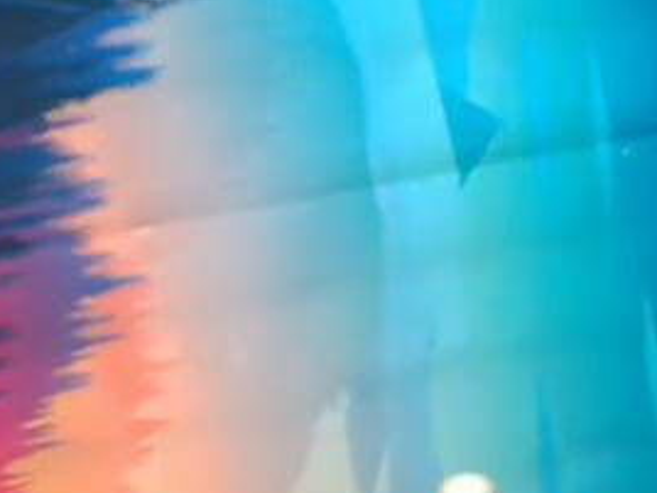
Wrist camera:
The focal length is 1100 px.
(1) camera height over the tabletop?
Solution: Approx. 40.1 centimeters
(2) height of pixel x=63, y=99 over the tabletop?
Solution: Approx. 0.0 centimeters
